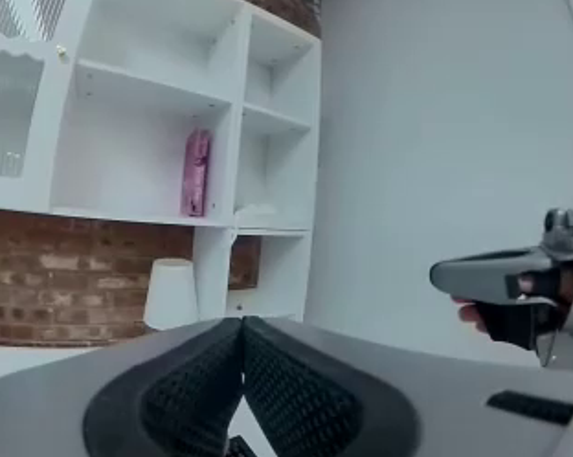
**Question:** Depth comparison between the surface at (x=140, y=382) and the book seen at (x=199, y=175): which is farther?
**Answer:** book seen at (x=199, y=175)

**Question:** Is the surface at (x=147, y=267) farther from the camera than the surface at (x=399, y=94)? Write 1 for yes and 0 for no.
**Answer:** 0

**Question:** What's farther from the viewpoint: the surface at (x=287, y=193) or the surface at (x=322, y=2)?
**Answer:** surface at (x=322, y=2)

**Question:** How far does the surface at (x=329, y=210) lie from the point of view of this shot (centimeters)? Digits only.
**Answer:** 123.9

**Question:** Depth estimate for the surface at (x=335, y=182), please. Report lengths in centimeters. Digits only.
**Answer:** 121.7

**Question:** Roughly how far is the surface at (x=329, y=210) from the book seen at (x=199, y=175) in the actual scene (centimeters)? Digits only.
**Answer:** 68.9

